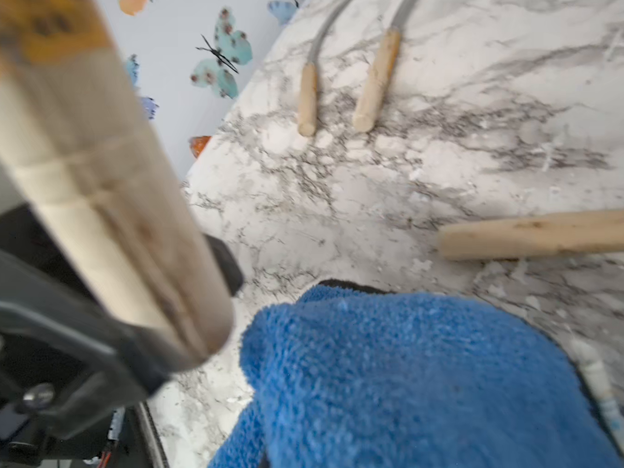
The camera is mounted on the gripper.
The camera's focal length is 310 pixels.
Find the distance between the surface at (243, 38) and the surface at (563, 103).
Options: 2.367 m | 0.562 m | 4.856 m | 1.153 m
0.562 m
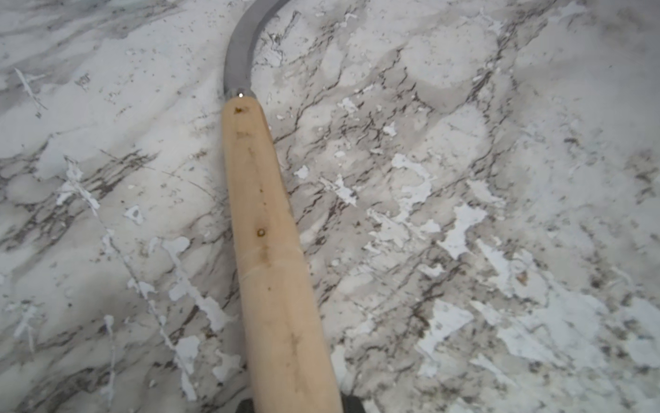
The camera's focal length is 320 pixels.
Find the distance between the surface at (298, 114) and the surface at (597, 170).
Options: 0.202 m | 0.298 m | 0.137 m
0.137 m
